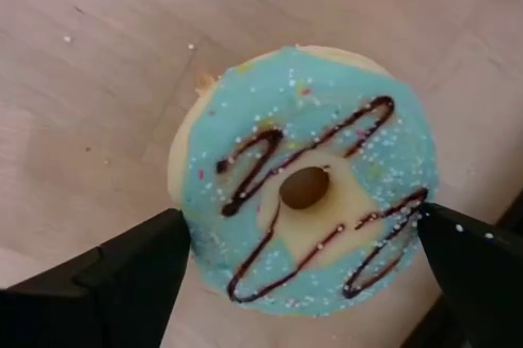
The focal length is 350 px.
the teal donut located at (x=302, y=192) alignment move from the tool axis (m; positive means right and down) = -0.002, -0.007
